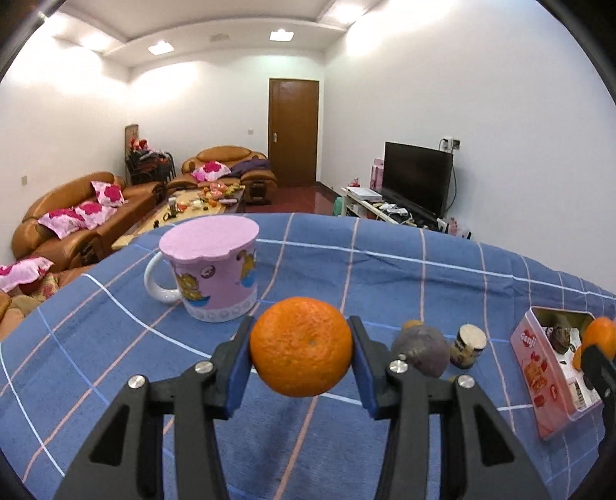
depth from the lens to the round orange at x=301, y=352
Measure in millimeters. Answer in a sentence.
The camera is 87 mm from the round orange at x=301, y=352.

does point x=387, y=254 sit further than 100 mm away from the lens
Yes

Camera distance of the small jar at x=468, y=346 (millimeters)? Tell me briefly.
Roughly 162 mm from the viewpoint.

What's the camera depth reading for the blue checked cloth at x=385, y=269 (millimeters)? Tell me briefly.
Somewhere near 269 mm.

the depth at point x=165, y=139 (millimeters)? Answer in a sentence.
That's 3221 mm.

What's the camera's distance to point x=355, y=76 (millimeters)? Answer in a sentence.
It's about 2339 mm away.

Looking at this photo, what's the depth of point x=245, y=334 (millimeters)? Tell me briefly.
Somewhere near 98 mm.

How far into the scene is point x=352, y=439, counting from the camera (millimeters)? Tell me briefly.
Somewhere near 125 mm.

